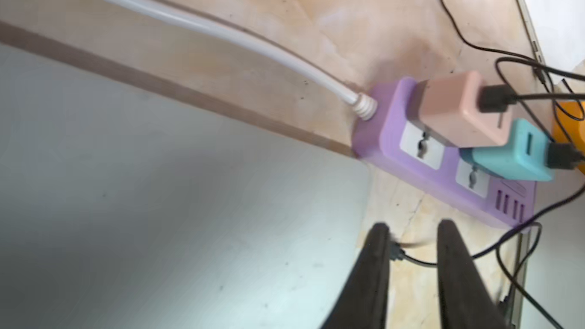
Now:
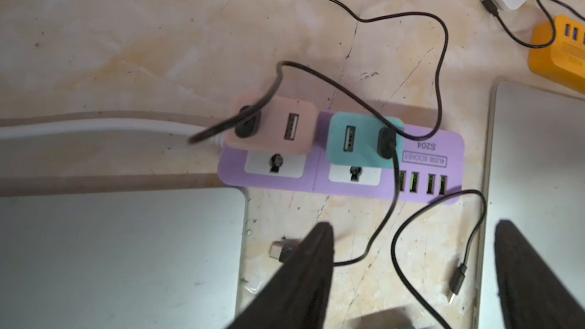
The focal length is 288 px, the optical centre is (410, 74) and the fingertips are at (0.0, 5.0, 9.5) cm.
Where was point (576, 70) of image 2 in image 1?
out of view
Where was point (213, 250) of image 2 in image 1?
[336, 228]
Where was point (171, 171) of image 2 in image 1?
[298, 124]
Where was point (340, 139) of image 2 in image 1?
[523, 141]
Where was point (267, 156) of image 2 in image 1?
[419, 138]
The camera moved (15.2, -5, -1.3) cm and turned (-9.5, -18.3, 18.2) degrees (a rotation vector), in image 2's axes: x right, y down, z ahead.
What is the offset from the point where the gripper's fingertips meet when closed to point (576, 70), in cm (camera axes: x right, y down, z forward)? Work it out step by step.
Same point in image 1: out of view, so can't triangulate
Depth by eye ≈ 26.0 cm
Right of the camera = (x − centre x) × depth ÷ focal length = (576 − 410) × 26.0 ÷ 288 = 15.0 cm
Down from the camera = (y − centre y) × depth ÷ focal length = (70 − 74) × 26.0 ÷ 288 = -0.4 cm
From the fingertips = (right, down, depth) − fingertips = (15.0, -0.4, 26.0) − (0.0, 5.0, 9.5) = (15.0, -5.4, 16.5) cm
If I closed now, would that point be between the fingertips? no
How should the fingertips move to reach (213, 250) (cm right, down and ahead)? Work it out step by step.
Same point in image 1: (336, 228)
Lens distortion: small
With the camera's turn undone = (336, 228) rotated by (9.5, 18.3, -18.2) degrees = (471, 171)
Parallax in x = 471 − 213 = 258 px
Pixels from centre = 471 − 410 = 61 px
Depth = (focal length × move right − pixels from centre × move ahead) ÷ parallax = (288 × 15.2 − 61 × (-1.3)) ÷ 258 = (4377.6 − (-79.3)) ÷ 258 = 4456.9 ÷ 258 = 17.3 cm
Right of the camera ≈ -11.9 cm
Down from the camera ≈ 9.9 cm
From the fingertips = (right, down, depth) − fingertips = (-11.9, 9.9, 17.3) − (0.0, 5.0, 9.5) = (-11.9, 4.9, 7.8) cm
If I closed now, would that point be between the fingertips? no
